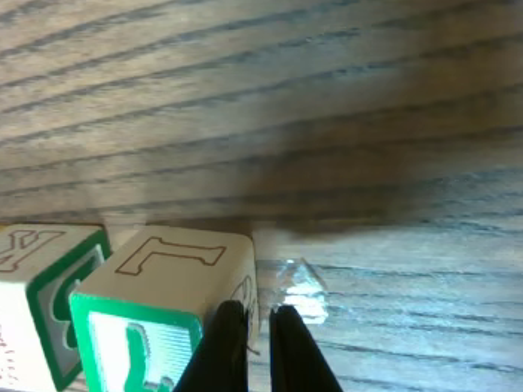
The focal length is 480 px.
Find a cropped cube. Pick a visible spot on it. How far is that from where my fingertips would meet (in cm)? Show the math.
Where the fingertips would meet: pixel (270, 329), depth ≈ 9.5 cm
Cropped cube: pixel (146, 302), depth ≈ 9.4 cm
Forward = object depth - fingertip depth = 9.4 - 9.5 = -0.1 cm
Right of the fingertips ≈ -2.4 cm
Down from the fingertips ≈ -0.6 cm
Straight-line distance = sqrt(forward^2 + right^2 + down^2) = sqrt((-0.1)^2 + (-2.4)^2 + (-0.6)^2) = 2.5 cm
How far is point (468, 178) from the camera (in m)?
0.097
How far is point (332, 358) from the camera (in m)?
0.121
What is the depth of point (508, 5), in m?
0.085
